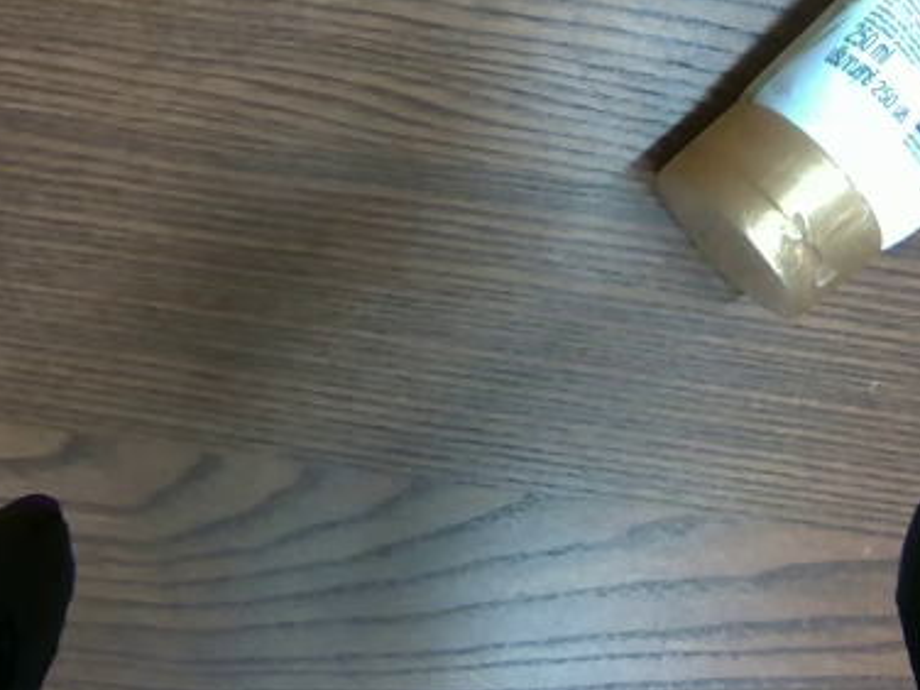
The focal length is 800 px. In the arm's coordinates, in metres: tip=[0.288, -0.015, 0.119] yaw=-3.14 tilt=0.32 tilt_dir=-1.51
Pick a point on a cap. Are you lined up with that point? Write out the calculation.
Cap: pixel (767, 201)
Spot straight below the gripper: (478, 320)
Gap right in the image: about 0.062 m
Gap up in the image: about 0.037 m
Image right, in the arm's axes = (cos(yaw), sin(yaw)) = (cos(-3.14), sin(-3.14)) = (-1.000, -0.002)
Image up, in the arm's axes = (-sin(yaw), cos(yaw)) = (0.002, -1.000)
Move = gap right * image right + gap up * image up = 0.062 * (-1.000, -0.002) + 0.037 * (0.002, -1.000) = (-0.062, -0.037) m
Target = tip + move = (0.288, -0.015) + (-0.062, -0.037) = (0.226, -0.052) m
Length of the move = sqrt((-0.062)^2 + (-0.037)^2) = 0.072 m
Lined up (within 0.02 m)? 0.072 >= 0.02, so no
